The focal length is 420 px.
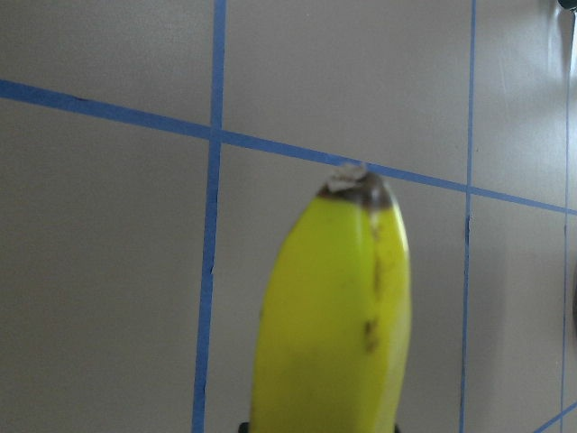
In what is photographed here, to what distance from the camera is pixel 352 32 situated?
1.366ft

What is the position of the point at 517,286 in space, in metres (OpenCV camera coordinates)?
(0.370, 0.110, 0.674)

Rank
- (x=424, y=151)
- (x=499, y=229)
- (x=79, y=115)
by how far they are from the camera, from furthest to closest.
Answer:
(x=499, y=229)
(x=424, y=151)
(x=79, y=115)

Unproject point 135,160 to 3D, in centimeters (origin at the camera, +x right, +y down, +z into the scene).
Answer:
(-10.2, -3.9, 27.9)

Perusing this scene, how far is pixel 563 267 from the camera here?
2.656ft

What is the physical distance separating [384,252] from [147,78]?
0.24 m

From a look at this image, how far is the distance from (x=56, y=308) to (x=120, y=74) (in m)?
0.15

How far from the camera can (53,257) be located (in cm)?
24.8

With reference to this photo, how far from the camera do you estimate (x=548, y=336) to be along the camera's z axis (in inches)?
30.01

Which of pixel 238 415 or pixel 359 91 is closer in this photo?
pixel 238 415

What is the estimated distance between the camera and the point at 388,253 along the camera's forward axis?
104 mm

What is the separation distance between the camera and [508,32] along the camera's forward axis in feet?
2.11

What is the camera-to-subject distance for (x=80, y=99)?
0.26 metres

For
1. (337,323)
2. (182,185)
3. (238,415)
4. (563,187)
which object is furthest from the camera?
(563,187)

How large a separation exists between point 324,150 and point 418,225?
0.569 feet

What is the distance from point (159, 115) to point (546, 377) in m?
0.82

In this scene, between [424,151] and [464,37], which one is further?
[464,37]

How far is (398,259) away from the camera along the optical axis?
10.7 centimetres

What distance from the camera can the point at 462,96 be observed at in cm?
55.6

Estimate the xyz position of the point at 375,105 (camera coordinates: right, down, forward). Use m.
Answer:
(0.091, -0.119, 0.440)

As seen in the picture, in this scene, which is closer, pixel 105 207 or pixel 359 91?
pixel 105 207

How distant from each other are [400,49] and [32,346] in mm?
442

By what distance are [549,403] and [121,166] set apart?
2.829 feet
